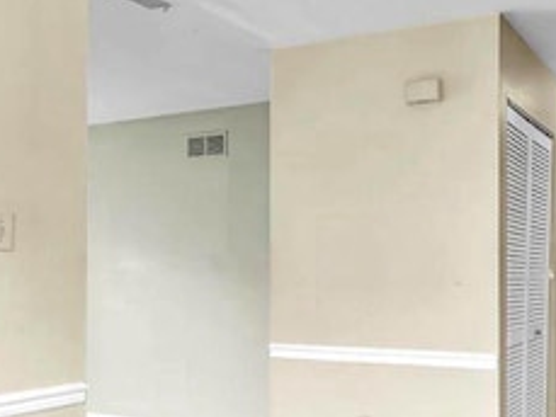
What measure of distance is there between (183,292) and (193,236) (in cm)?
43

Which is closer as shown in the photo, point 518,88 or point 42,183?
point 42,183

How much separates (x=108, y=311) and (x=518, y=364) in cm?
357

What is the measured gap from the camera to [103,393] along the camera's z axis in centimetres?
557

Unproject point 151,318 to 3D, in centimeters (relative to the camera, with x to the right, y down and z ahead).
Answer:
(-89, 89, 537)

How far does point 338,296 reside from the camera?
334 cm

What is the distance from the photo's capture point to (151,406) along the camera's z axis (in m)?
5.27

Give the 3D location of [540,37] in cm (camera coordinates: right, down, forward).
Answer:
(138, -92, 319)

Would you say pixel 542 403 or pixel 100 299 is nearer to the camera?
pixel 542 403

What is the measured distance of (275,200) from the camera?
11.8ft

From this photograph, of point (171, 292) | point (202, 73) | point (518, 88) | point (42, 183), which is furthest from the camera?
point (171, 292)

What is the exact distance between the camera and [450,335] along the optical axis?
293cm

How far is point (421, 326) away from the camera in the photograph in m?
3.04

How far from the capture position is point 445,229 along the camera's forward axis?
9.81 ft

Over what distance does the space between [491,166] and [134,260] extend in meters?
3.42

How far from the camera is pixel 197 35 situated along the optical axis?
3697mm

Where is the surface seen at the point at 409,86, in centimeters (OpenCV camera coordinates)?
(67, -60, 315)

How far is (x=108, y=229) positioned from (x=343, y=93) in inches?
114

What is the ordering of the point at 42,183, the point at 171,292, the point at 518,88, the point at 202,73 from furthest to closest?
the point at 171,292 > the point at 202,73 > the point at 518,88 > the point at 42,183

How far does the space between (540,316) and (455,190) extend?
3.60 ft

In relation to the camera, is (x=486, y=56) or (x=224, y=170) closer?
(x=486, y=56)

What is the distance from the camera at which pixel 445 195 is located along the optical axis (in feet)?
9.87

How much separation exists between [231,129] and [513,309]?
267 centimetres
